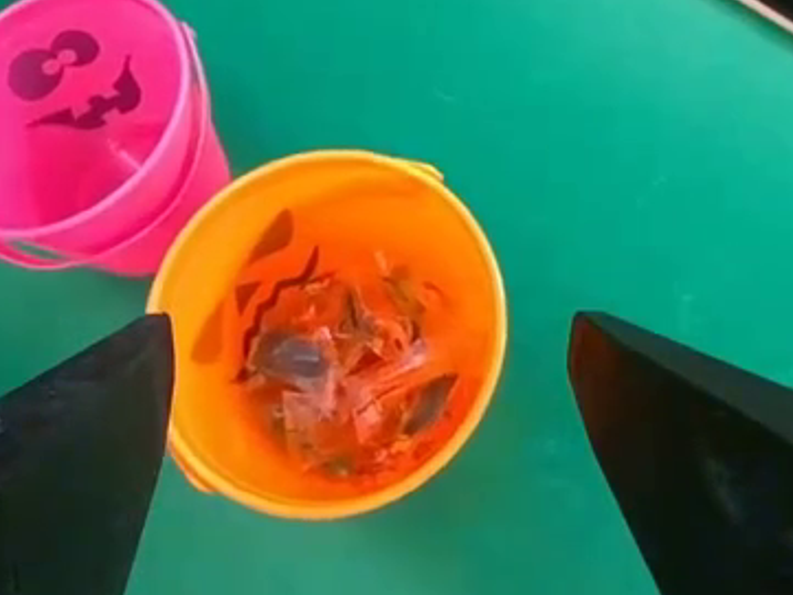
Suppose the image is cut in two down the middle and only the right piece is saved. Is the part of the pink bucket at [71, 156] in the saved piece?
[A] yes
[B] no
Answer: B
A puck slides from the pink bucket at [71, 156] horizontally toward the left border of the image. Will it go over the image's central vertical line?
[A] no
[B] yes
Answer: A
